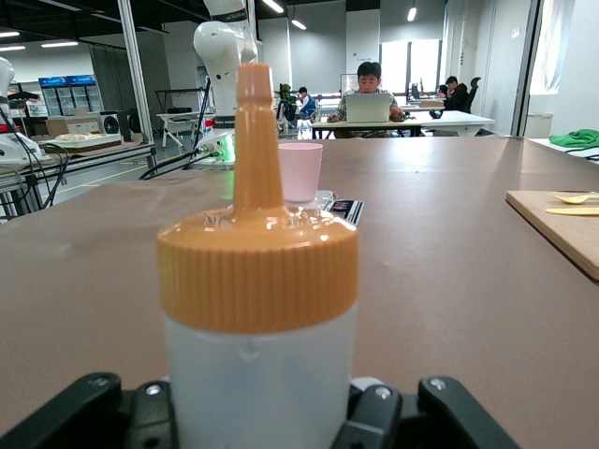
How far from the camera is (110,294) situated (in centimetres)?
38.8

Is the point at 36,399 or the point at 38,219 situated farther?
the point at 38,219

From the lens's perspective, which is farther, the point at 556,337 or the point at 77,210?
the point at 77,210

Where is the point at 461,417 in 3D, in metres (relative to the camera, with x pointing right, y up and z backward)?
(0.039, -0.047, -0.088)

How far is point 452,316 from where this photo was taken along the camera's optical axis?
0.33 meters

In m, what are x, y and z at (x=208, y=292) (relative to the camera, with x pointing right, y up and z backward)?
(-0.018, -0.013, -0.071)

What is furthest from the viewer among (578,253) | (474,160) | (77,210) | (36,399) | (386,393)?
(474,160)

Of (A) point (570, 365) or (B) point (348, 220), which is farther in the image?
(B) point (348, 220)

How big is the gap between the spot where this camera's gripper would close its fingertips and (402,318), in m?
0.19

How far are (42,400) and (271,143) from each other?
0.902ft

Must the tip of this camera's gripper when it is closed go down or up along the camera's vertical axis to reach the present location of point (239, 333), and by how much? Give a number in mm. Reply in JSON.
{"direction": "up", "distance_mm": 39}

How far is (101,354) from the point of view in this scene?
0.29m

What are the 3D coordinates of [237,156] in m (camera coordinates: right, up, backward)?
(-0.016, 0.017, -0.088)

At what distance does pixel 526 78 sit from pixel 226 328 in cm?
176.0

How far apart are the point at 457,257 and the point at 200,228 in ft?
1.40

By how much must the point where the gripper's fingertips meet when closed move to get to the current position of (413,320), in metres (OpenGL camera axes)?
(0.111, -0.025, -0.161)

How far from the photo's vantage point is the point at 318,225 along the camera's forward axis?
0.08 m

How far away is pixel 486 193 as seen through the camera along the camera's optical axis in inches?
28.28

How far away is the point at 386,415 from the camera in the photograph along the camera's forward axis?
98mm

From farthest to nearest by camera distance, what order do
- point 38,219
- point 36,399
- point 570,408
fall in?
point 38,219 > point 36,399 > point 570,408

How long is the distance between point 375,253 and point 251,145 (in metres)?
0.40

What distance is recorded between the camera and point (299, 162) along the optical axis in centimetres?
53.4

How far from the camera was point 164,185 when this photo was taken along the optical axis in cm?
87.5

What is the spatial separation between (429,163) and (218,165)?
61.8cm

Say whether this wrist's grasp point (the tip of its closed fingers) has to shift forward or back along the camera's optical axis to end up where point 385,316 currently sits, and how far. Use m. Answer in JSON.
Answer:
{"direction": "forward", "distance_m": 0.167}

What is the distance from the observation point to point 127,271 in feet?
1.43

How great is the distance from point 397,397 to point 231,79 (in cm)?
105.1
